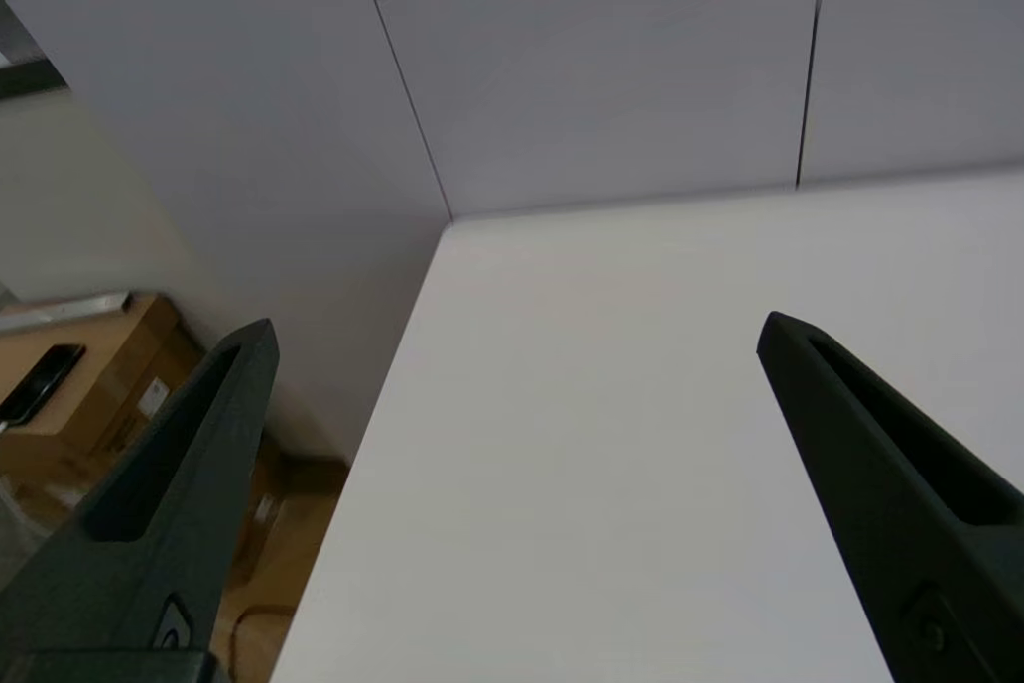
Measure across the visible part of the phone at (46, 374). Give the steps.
Actual size ≈ 15.9 cm
Edges: (6, 422), (73, 345)
Size in the image = √((73 - 6)² + (422 - 345)²) = 102 px
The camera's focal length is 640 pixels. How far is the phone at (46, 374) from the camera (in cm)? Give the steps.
Depth = focal length × actual size / size in the image = 640 × 15.9 / 102 = 99.8 cm
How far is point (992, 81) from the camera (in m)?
0.57
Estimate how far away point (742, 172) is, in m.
0.68
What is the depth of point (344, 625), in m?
0.49
